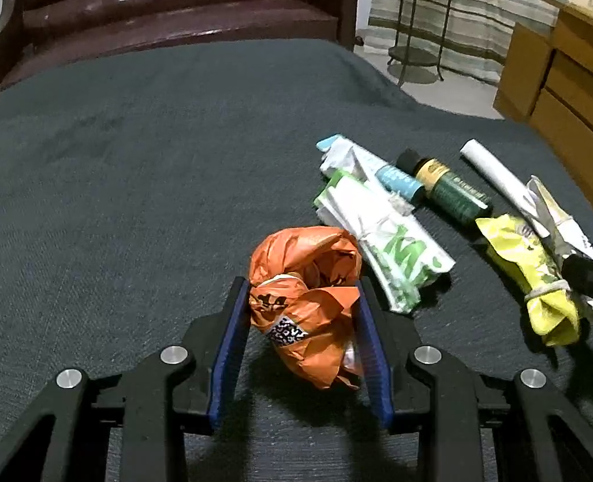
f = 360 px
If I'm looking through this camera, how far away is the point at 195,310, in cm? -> Maybe 15.9 centimeters.
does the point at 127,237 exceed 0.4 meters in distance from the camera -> no
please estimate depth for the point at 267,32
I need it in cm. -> About 135.3 centimeters.
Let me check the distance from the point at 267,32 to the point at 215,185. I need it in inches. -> Best guess: 56.4 inches.
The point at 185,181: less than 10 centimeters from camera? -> no
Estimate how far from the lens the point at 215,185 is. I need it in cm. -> Roughly 21.5 centimeters from the viewpoint.
